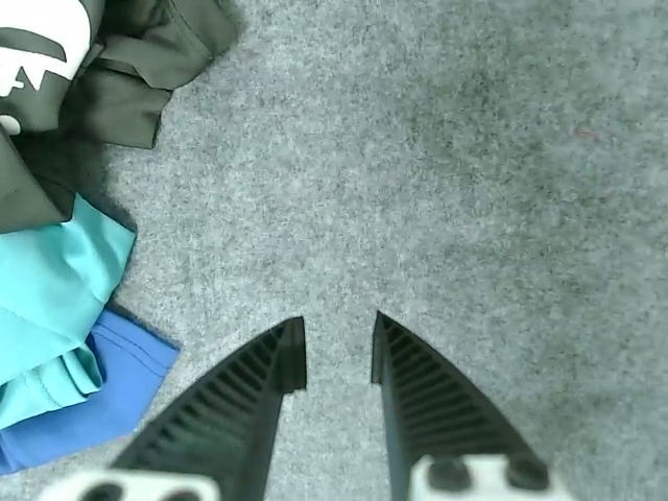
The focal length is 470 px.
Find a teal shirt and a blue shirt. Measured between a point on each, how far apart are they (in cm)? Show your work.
Teal shirt: at (51, 282), depth ~ 21.5 cm
Blue shirt: at (74, 410), depth ~ 24.7 cm
Gap across the image ~ 6.9 cm
Depth gap = 24.7 - 21.5 = 3.2 cm
Total distance = sqrt(gap across the image**2 + depth gap**2) = sqrt(6.9**2 + 3.2**2) = 7.6 cm
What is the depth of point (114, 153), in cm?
23.0
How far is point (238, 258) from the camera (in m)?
0.237
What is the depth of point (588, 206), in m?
0.228
